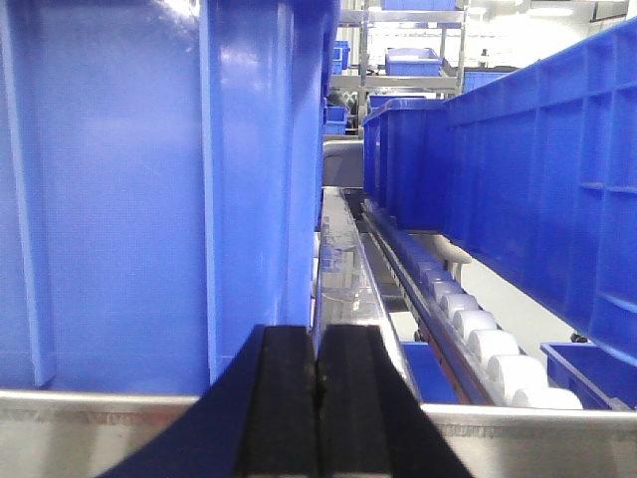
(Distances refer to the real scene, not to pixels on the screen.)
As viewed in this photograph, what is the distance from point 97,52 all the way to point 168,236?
2.85 inches

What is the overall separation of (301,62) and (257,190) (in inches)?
2.31

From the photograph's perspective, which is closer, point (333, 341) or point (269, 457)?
point (269, 457)

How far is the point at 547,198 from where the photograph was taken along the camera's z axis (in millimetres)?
331

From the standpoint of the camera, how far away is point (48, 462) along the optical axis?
7.72 inches

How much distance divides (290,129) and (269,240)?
0.150ft

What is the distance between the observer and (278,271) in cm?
20.7

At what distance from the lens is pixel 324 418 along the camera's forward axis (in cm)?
7.7

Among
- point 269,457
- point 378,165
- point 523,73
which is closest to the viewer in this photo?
point 269,457

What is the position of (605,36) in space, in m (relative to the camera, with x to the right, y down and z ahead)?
(0.158, -0.096, 0.262)

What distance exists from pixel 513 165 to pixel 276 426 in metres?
0.370

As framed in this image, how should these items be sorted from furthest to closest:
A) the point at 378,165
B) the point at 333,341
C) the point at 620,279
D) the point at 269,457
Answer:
the point at 378,165 → the point at 620,279 → the point at 333,341 → the point at 269,457

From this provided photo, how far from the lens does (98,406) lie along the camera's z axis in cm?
19.5

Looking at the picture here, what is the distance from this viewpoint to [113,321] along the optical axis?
206mm

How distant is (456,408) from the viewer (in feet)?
0.659

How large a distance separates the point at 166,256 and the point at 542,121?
275 mm

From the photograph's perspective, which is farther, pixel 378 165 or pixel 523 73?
pixel 378 165

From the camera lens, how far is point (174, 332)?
8.18 inches

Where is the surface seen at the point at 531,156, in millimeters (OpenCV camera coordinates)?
(162, -44, 357)

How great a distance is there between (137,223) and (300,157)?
0.237 feet

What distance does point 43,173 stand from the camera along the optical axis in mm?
190

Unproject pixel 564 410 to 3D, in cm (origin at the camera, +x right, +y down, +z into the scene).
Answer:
(10.5, 7.9, 20.3)

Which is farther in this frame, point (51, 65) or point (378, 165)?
point (378, 165)
